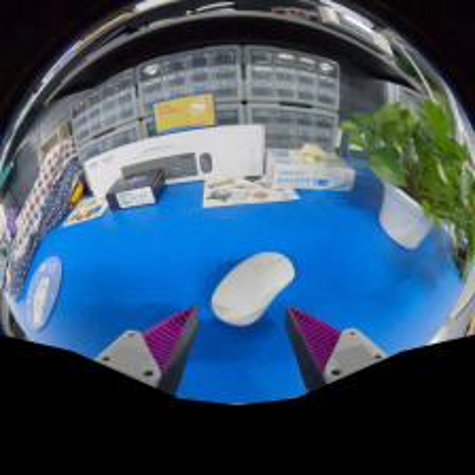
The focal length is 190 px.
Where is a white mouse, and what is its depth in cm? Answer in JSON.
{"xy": [244, 293], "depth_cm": 19.7}
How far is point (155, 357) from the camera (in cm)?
7.6
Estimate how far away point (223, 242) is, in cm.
29.8
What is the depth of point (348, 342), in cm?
7.9
